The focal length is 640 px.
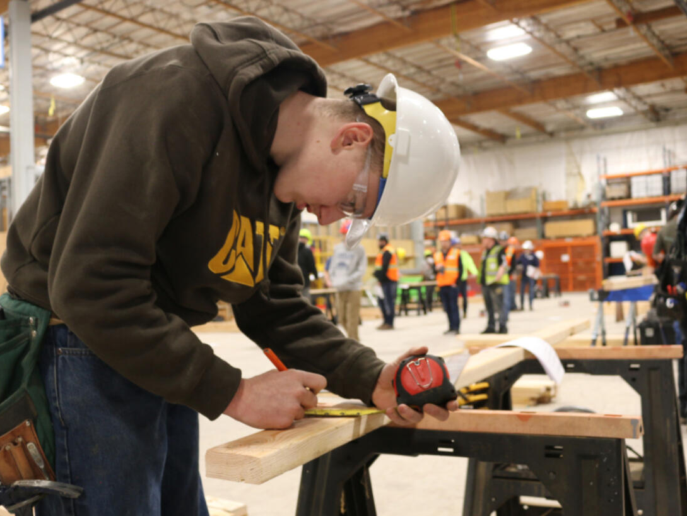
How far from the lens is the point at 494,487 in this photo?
2.21m

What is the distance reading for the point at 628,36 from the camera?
49.6 feet

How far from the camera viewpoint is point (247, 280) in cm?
135

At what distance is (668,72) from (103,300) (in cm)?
1781

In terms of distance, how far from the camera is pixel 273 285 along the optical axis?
164cm

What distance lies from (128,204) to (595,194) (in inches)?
900

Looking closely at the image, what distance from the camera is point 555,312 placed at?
14292 mm

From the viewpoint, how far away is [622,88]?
58.7 feet

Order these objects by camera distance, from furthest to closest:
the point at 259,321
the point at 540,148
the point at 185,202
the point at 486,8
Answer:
1. the point at 540,148
2. the point at 486,8
3. the point at 259,321
4. the point at 185,202

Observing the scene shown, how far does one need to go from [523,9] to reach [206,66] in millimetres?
11635

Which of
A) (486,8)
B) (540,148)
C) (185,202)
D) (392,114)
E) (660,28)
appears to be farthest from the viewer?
(540,148)

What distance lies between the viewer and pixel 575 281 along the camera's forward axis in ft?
72.7

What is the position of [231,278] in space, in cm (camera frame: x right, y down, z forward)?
(-23, 4, 130)

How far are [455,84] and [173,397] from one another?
18384 millimetres

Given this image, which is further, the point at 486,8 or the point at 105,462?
the point at 486,8

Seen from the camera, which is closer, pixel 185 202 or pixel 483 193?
pixel 185 202

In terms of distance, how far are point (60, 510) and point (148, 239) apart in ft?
1.82

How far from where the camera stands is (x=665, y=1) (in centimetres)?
1331

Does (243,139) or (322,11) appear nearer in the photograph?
(243,139)

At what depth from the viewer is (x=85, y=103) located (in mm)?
1231

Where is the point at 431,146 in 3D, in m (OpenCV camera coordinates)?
(0.20, -0.25, 1.42)

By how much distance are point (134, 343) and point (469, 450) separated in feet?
2.89

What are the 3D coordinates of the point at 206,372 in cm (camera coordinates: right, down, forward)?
(-25, 21, 115)
